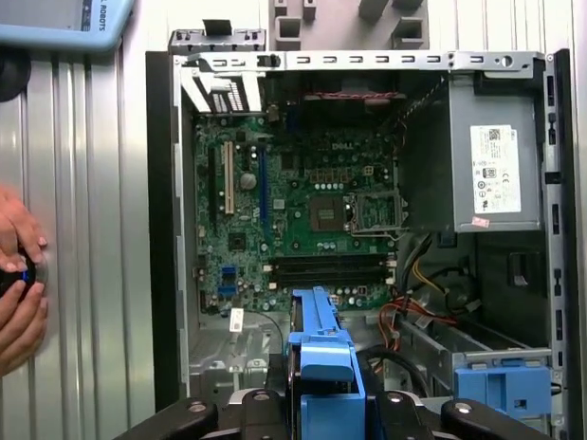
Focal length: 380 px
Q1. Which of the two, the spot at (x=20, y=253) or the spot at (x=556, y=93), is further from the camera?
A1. The spot at (x=20, y=253)

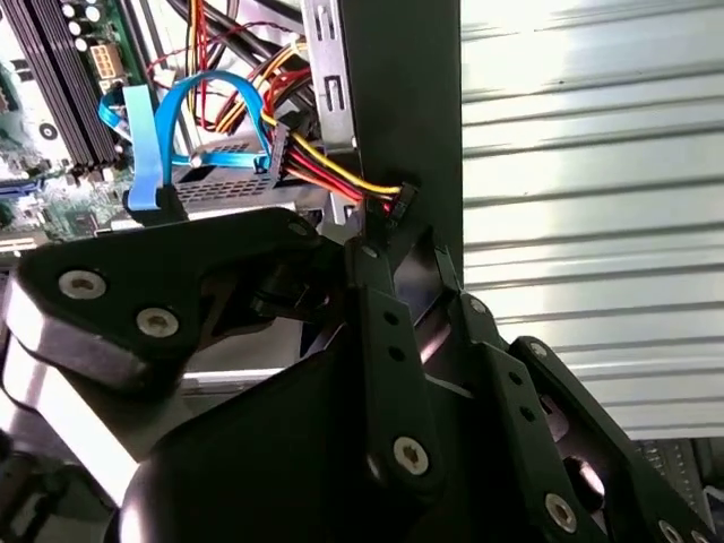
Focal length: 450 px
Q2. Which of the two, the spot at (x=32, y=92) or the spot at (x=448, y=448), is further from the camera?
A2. The spot at (x=32, y=92)

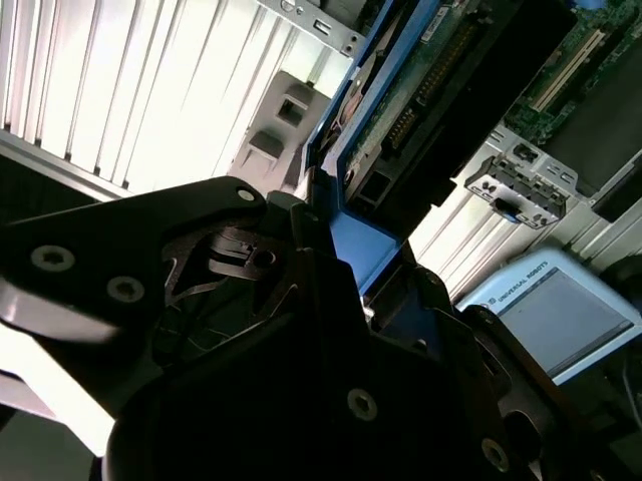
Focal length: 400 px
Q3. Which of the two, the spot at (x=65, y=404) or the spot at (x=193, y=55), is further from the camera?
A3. The spot at (x=193, y=55)

